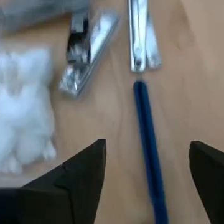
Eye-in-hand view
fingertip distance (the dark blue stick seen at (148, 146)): 33 mm
